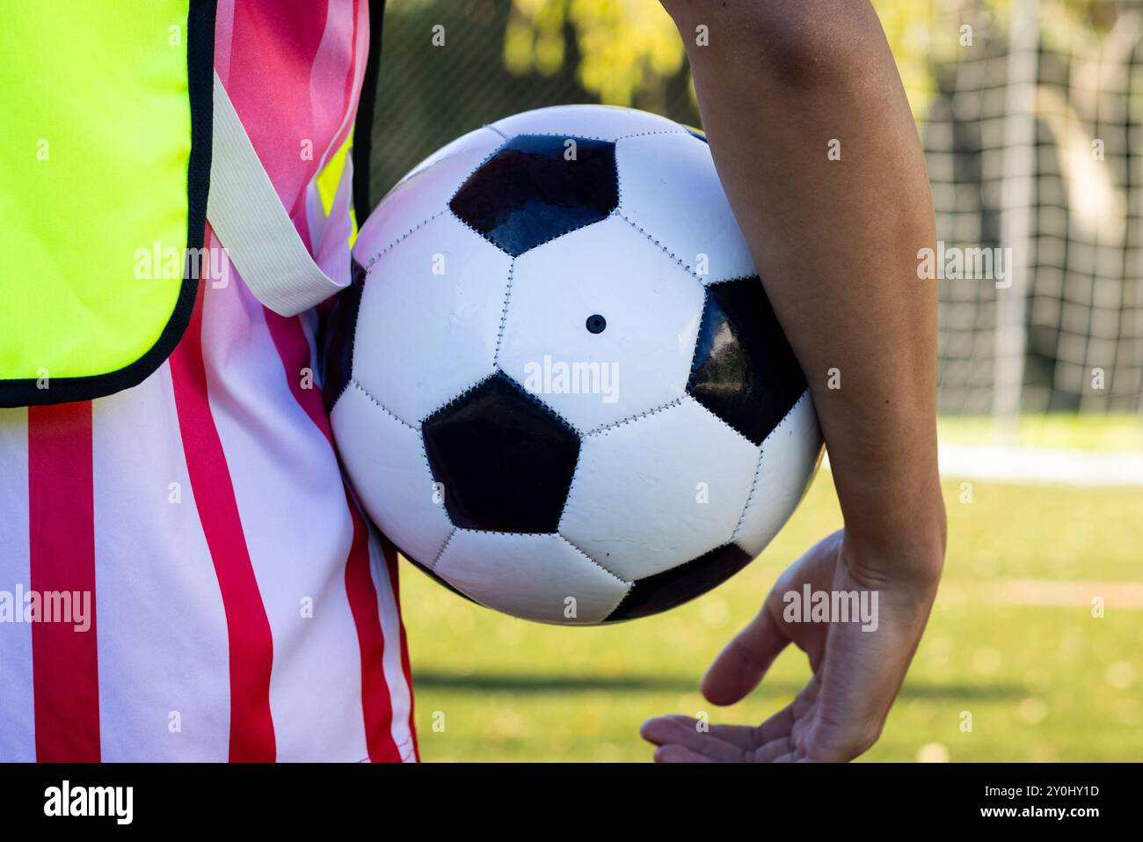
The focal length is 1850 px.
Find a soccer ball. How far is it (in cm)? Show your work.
Position in the image: (566, 370)
Opposite edges: (484, 128), (648, 613)
Apparent span = sqrt((648 - 484)**2 + (613 - 128)**2) = 512 px
Physical span ~ 21.6 cm
Depth = focal length * physical span / apparent span = 1850 * 21.6 / 512 = 78.0 cm
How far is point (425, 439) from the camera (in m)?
0.773
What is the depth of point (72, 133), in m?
0.688
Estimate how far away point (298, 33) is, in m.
0.752
